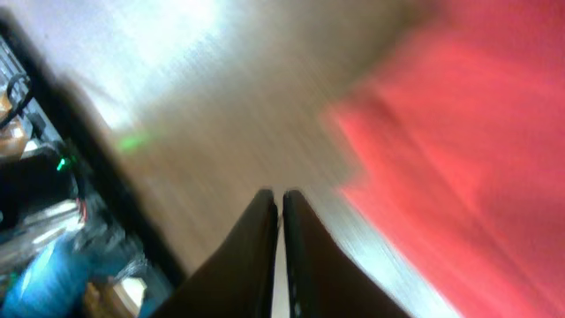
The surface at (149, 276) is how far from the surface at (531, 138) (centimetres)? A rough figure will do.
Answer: 37
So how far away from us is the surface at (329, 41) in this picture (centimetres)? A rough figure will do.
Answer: 15
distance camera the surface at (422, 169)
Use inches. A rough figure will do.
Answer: 6
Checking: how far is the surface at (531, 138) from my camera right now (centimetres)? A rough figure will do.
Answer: 12
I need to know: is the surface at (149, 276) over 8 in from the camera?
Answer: Yes
